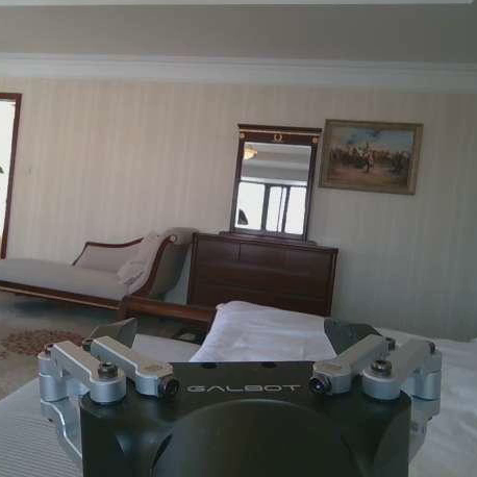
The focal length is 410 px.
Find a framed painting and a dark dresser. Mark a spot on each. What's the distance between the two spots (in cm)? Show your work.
Framed painting: at (370, 156), depth ≈ 351.4 cm
Dark dresser: at (284, 274), depth ≈ 320.8 cm
Gap across the image ≈ 125.9 cm
Depth gap = 351.4 - 320.8 = 30.6 cm
Total distance = sqrt(gap across the image^2 + depth gap^2) = sqrt(125.9^2 + 30.6^2) = 129.6 cm
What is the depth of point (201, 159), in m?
3.826
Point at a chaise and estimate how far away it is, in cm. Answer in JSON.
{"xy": [141, 268], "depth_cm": 331.3}
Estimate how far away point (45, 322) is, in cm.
329.7
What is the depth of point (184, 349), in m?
1.673
